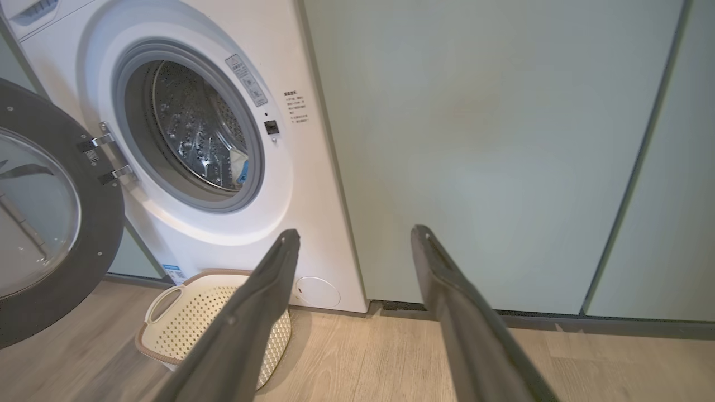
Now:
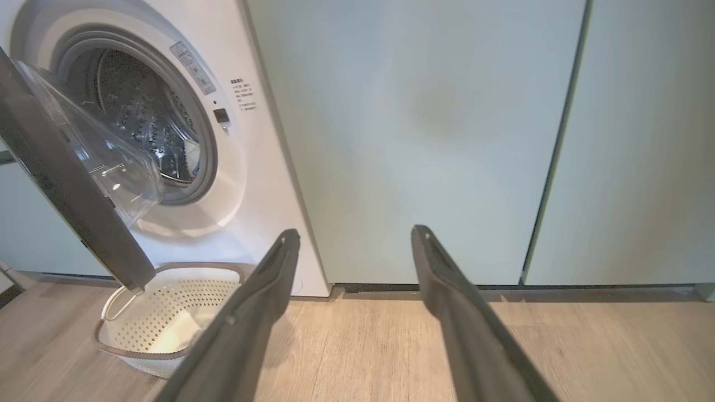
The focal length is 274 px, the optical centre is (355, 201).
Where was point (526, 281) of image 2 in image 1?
[588, 311]
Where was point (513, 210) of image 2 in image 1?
[579, 233]
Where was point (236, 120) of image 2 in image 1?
[286, 132]
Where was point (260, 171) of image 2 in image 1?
[306, 183]
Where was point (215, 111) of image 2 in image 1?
[266, 123]
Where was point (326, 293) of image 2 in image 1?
[364, 309]
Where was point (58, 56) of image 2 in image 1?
[119, 68]
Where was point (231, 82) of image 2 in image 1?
[284, 95]
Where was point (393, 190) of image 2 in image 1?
[444, 207]
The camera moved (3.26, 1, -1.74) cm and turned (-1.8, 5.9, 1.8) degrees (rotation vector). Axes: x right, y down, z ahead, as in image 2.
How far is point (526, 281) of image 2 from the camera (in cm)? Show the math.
Match in image 1: (588, 311)
Lens distortion: too large to triangulate
Estimated depth ≈ 53.9 cm
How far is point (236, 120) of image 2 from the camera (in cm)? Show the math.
Match in image 1: (286, 132)
Lens distortion: small
Without the rotation = (286, 132) rotated by (1.8, -5.9, -1.8) degrees = (252, 123)
Parallax in x = 252 − 236 = 16 px
Pixels from centre = 252 − 355 = -103 px
Depth = (focal length × move right − pixels from centre × move ahead) / parallax = (274 × 3.26 − (-103) × (-1.74)) / 16 = (893.24 − 179.22) / 16 = 714.02 / 16 = 44.6 cm
